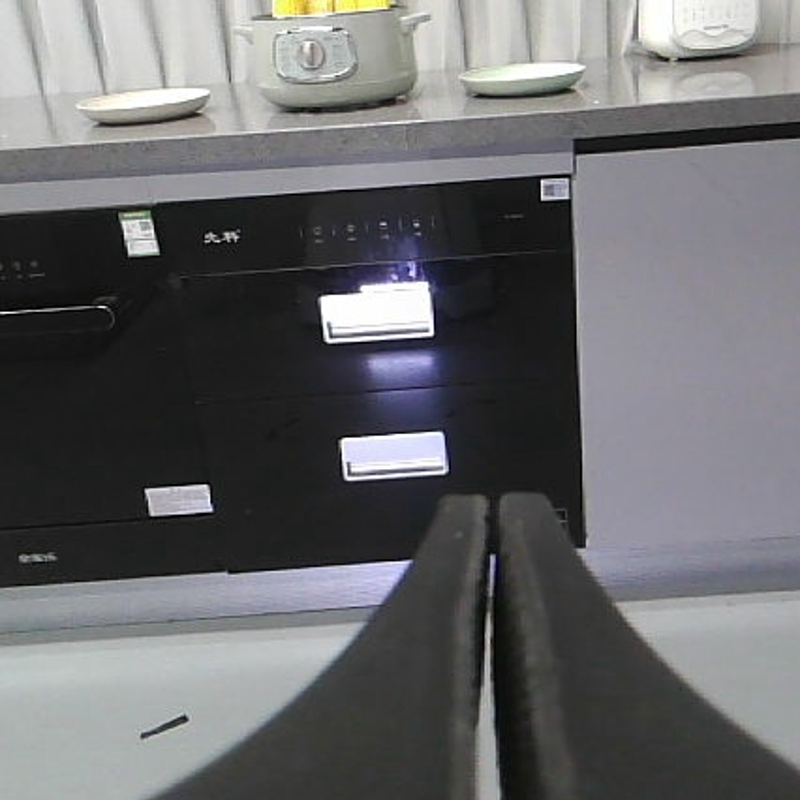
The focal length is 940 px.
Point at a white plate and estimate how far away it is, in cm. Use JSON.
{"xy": [147, 106], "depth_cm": 137.8}
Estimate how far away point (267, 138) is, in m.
1.264
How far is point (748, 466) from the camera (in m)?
1.488
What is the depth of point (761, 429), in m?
1.459
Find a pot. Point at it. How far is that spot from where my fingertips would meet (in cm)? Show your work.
Where the fingertips would meet: at (493, 569), depth: about 12.0 cm
Pot: at (327, 59), depth: about 132.9 cm
Ahead = object depth - fingertip depth = 132.9 - 12.0 = 120.9 cm
Right of the fingertips: about -23.2 cm
Down from the fingertips: about -41.8 cm
Distance = sqrt(ahead^2 + right^2 + down^2) = sqrt(120.9^2 + (-23.2)^2 + (-41.8)^2) = 130.0 cm
